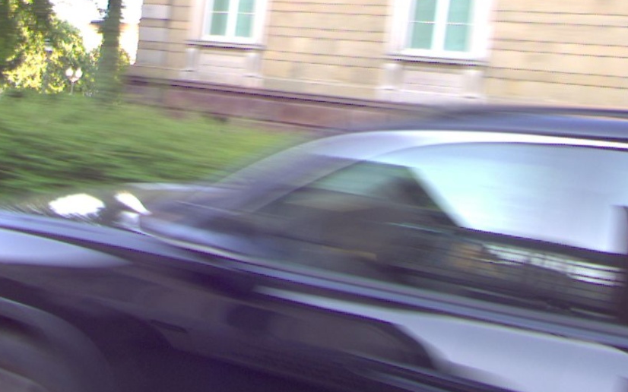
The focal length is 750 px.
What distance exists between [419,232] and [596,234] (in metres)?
1.68

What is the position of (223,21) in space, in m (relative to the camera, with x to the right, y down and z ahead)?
(-2.76, -5.16, 22.72)

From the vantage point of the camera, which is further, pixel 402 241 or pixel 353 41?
pixel 353 41

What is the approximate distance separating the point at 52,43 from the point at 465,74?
963cm

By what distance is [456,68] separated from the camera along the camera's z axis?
16.8 meters

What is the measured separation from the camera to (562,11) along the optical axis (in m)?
16.1

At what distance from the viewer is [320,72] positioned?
1783 centimetres

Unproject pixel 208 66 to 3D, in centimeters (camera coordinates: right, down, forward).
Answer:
(-267, -317, 1878)

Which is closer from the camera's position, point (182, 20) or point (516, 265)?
point (516, 265)

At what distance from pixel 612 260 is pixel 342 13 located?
16.3m

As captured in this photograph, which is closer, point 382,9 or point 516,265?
point 516,265

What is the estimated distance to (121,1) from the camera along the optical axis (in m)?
7.16

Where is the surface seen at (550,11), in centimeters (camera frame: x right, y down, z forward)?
(474, -368, 1621)

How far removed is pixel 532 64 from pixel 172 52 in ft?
28.1

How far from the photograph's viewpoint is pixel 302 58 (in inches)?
707

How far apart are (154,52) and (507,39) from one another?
8579 mm

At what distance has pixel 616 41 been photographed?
1587 cm

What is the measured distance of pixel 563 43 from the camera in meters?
16.2

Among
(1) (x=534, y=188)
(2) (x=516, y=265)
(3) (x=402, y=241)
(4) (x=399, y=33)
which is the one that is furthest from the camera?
(4) (x=399, y=33)

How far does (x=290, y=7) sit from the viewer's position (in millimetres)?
18028

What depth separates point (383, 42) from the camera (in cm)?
1731

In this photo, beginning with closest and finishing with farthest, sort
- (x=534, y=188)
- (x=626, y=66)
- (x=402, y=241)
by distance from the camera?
(x=534, y=188), (x=402, y=241), (x=626, y=66)

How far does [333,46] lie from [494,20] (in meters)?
3.51
